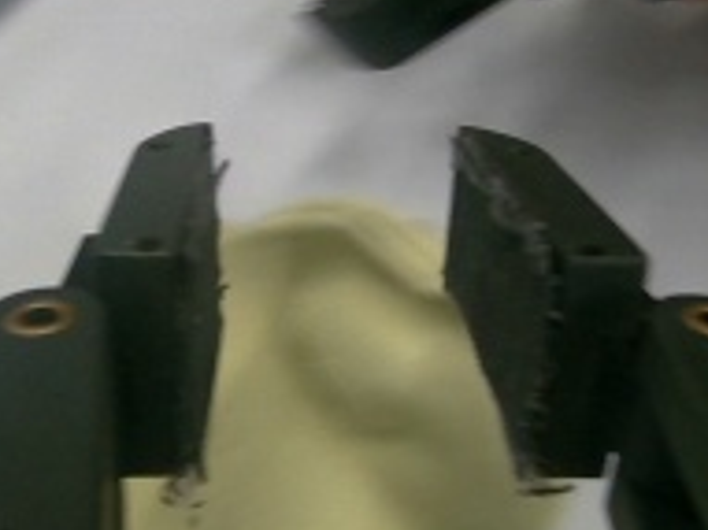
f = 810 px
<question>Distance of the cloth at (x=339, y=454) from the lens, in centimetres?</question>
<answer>15.0</answer>
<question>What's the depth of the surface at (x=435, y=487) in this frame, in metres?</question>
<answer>0.149</answer>
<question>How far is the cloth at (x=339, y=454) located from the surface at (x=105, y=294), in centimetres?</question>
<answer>8.2</answer>
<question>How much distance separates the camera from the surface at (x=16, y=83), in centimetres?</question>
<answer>18.9</answer>
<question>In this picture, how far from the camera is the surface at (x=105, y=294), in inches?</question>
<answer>3.1</answer>
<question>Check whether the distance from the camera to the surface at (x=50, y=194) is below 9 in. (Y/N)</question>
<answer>Y.</answer>
